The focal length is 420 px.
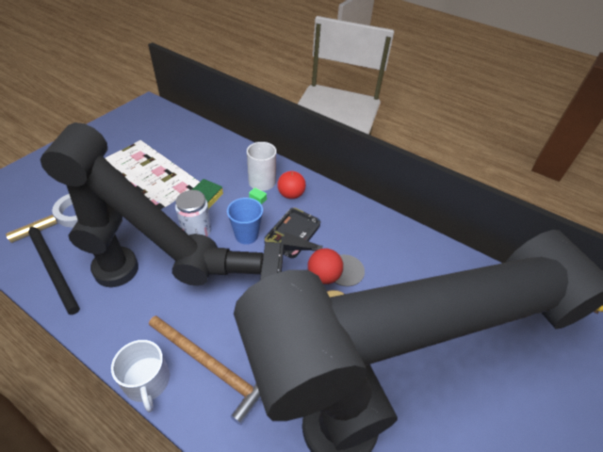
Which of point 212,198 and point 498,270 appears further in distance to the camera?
point 212,198

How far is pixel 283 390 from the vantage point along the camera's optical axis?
1.207 ft

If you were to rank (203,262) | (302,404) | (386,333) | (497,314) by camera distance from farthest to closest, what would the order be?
(203,262)
(497,314)
(386,333)
(302,404)

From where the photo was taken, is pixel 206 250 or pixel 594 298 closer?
pixel 594 298

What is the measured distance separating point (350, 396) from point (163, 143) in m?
1.055

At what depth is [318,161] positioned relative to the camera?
1.300 m

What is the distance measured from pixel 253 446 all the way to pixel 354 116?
1874mm

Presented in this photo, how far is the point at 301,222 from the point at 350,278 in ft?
0.705

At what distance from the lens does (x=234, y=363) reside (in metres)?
0.851

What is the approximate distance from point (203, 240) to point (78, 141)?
0.302 metres

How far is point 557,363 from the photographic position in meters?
0.887

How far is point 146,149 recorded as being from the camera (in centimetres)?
129.7

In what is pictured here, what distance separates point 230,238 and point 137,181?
0.356 meters

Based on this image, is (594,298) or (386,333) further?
(594,298)

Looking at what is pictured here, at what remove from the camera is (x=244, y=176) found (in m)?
1.236

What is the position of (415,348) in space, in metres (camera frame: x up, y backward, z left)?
(-0.143, -0.482, -0.132)

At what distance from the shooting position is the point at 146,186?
1185 mm

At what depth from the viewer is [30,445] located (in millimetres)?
1117

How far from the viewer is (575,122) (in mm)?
2447

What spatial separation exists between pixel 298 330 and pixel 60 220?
2.986 ft

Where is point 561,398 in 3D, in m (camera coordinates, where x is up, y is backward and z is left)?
(-0.349, -0.837, -0.524)

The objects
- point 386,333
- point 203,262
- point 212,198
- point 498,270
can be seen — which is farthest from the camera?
point 212,198

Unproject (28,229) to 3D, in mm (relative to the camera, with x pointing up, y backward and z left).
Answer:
(-8, -1030, 677)
